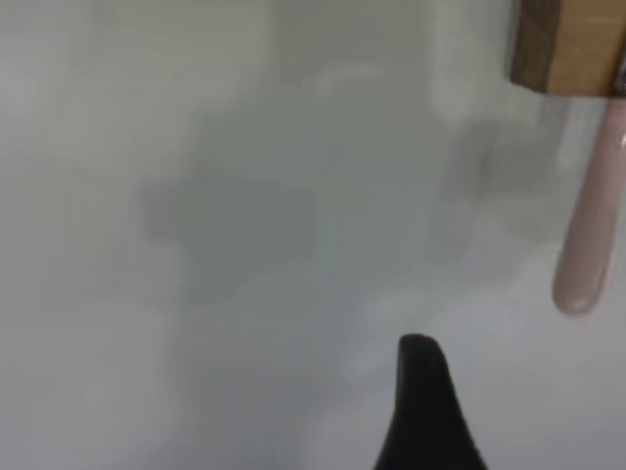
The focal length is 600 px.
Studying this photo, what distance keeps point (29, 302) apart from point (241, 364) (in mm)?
93

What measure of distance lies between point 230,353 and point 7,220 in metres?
0.106

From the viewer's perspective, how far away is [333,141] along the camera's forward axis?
0.227 meters

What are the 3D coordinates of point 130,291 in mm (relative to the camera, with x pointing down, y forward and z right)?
(21, 255, -80)

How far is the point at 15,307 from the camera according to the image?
25.6cm

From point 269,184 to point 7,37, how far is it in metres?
0.105

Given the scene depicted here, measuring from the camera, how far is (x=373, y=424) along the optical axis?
281mm

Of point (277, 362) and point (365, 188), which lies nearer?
point (365, 188)

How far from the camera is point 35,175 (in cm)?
23.4

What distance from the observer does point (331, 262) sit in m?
0.249

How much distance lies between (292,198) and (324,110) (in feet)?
0.121

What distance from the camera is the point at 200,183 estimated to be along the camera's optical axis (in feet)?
0.772

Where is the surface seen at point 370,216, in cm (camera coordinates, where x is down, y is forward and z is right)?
(-1.0, 24.0, 2.0)

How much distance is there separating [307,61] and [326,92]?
0.013m

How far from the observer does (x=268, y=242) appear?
0.805 feet

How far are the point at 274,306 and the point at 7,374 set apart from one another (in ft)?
0.402

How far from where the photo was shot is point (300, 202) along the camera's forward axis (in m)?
0.238

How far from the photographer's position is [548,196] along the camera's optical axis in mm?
237

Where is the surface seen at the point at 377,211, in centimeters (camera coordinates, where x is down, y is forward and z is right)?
(-1.2, 23.9, 2.3)

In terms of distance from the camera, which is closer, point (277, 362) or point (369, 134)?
point (369, 134)
